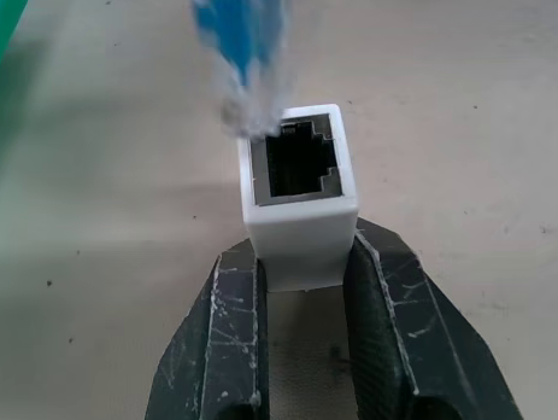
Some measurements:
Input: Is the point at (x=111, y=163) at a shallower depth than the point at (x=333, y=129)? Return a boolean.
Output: false
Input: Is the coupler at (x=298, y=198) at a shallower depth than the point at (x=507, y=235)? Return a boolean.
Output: true
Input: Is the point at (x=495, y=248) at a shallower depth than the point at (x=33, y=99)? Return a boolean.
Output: true
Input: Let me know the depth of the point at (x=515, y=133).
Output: 121mm
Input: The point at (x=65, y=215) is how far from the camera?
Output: 117mm
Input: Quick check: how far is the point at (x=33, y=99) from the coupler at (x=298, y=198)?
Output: 102mm
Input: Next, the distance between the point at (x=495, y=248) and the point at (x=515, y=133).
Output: 33mm
